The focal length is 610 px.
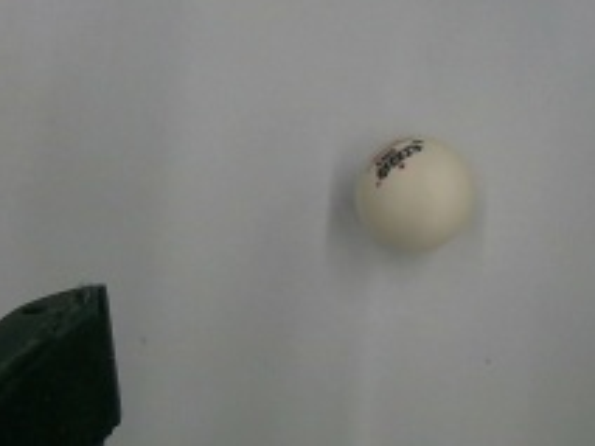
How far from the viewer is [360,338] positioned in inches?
8.82

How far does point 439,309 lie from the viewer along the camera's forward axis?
223 mm

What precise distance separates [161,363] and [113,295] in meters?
0.031

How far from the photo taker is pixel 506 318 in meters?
0.220

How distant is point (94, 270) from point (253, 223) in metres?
0.062

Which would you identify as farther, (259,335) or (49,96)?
(49,96)

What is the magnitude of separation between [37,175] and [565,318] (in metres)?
0.207

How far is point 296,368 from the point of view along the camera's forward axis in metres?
0.224

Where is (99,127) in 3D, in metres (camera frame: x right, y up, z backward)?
(-0.075, 0.036, -0.246)

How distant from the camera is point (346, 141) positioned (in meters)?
0.237

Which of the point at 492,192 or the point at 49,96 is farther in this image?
the point at 49,96

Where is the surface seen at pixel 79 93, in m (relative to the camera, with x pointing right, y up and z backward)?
(-0.083, 0.049, -0.248)

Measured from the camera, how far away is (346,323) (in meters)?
0.225

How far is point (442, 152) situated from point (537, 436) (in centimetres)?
11.1

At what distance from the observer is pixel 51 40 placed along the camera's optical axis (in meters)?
0.253

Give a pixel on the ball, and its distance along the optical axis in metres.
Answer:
(411,192), 0.193 metres

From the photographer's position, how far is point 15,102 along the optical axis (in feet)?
0.820
